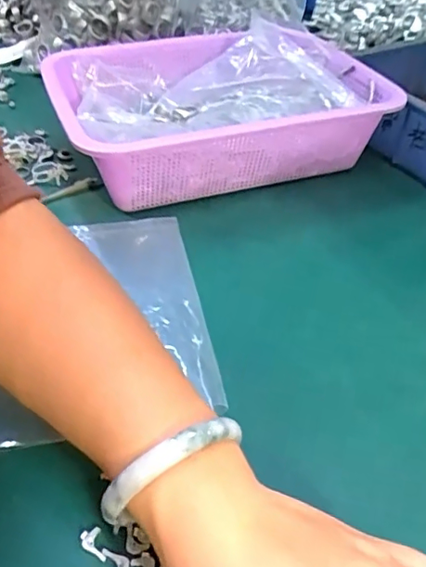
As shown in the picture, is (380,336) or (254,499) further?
(380,336)

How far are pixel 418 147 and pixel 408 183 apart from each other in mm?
35

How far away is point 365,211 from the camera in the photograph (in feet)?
1.57

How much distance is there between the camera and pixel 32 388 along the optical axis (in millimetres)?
248

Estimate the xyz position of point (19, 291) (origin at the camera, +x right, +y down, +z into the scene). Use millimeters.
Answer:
(-90, 4, 245)

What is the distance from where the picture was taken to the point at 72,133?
1.335 ft

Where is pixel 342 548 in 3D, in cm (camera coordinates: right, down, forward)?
(4.8, 9.9, 20.1)

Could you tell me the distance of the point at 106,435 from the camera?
222mm

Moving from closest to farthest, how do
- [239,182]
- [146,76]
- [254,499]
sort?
[254,499] < [239,182] < [146,76]

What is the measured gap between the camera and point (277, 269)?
0.43 metres

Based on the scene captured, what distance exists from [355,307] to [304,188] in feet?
0.55

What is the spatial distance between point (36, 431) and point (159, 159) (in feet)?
0.73

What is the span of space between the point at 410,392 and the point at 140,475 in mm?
204

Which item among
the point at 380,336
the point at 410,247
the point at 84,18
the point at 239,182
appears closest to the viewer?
the point at 380,336

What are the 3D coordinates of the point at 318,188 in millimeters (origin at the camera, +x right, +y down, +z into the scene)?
(101, -90, 512)

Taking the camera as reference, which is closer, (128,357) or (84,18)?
(128,357)

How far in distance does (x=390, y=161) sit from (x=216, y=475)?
42.5 cm

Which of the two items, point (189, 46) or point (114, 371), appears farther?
point (189, 46)

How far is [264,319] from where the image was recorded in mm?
394

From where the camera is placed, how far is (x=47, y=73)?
49.2 cm

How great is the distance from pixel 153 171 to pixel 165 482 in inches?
10.97

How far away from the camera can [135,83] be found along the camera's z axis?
547 mm

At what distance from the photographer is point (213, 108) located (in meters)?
0.53
